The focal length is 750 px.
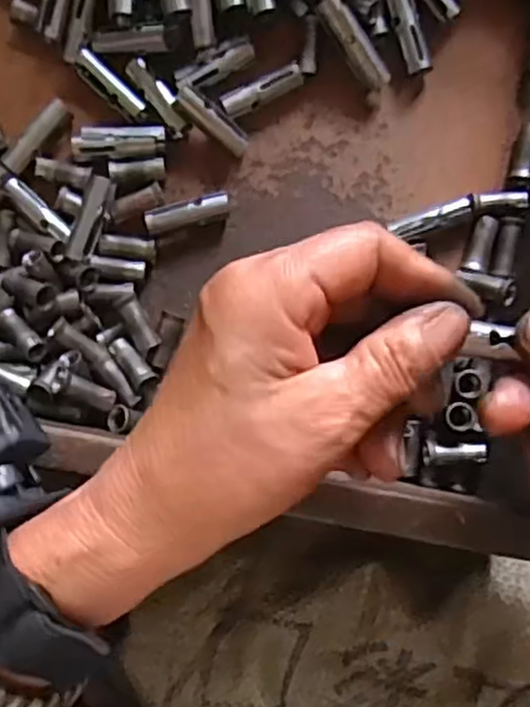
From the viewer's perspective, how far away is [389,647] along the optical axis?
334 mm

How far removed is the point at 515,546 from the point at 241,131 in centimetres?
20.3

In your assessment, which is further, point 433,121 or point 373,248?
point 433,121

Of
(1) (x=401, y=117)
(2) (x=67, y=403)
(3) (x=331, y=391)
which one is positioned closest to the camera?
(3) (x=331, y=391)

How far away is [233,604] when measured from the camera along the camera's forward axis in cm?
33.5

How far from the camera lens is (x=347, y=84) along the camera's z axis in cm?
34.1

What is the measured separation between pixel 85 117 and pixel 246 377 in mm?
181

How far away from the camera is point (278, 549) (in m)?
0.34

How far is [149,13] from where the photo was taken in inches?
12.71

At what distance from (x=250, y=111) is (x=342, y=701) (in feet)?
0.87

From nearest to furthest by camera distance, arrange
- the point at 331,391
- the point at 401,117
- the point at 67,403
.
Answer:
the point at 331,391
the point at 67,403
the point at 401,117

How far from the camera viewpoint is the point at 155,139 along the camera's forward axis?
32.6 cm

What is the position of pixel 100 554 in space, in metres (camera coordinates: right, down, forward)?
(-0.048, 0.059, 0.215)

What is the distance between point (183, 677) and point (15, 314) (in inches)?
6.89

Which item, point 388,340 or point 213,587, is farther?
point 213,587

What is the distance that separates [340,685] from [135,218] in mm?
228

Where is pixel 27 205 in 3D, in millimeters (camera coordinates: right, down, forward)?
(-103, -64, 323)

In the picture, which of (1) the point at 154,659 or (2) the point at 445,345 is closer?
(2) the point at 445,345

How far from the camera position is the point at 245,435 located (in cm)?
20.9

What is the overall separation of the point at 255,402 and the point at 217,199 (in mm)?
143

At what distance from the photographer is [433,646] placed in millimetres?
330

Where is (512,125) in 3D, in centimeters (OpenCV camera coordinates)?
(10.9, -10.0, 34.4)

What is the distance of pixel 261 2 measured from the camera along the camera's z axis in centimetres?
31.8
